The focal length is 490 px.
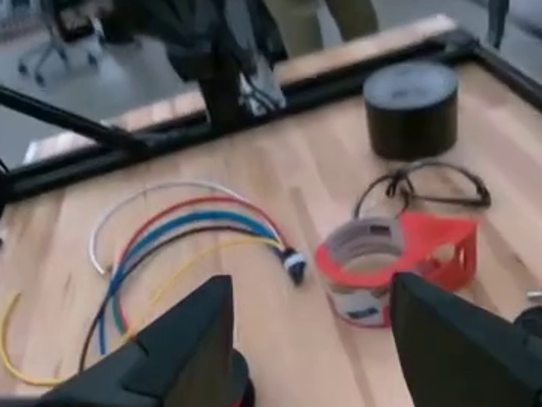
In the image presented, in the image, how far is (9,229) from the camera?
667 millimetres

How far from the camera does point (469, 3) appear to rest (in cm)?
274.7

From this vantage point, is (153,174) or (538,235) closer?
(538,235)

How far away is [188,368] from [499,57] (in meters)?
0.718

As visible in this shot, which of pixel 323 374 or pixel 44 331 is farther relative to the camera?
pixel 44 331

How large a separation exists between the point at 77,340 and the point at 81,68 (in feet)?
11.196

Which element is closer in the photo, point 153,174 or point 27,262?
point 27,262

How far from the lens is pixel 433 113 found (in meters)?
0.528

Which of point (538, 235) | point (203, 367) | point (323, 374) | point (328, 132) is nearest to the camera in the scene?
point (203, 367)

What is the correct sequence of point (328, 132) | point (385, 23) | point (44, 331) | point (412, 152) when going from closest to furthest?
point (44, 331), point (412, 152), point (328, 132), point (385, 23)

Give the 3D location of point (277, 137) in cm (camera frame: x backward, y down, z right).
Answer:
(-68.0, -9.2, 0.8)

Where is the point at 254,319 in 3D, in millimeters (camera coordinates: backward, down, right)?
(-450, 108, -15)

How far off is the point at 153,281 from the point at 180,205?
0.406 ft

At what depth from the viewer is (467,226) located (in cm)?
39.6

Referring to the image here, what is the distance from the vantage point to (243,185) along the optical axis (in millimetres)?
612

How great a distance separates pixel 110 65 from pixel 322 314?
3334mm

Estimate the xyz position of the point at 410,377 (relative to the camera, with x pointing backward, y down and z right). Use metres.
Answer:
(-0.093, 0.034, 0.027)

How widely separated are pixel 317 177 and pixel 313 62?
317 millimetres

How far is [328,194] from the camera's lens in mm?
560

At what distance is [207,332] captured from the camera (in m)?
0.080

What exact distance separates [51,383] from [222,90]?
0.426 m

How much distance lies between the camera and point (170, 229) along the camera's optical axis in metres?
0.580

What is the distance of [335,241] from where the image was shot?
17.28 inches
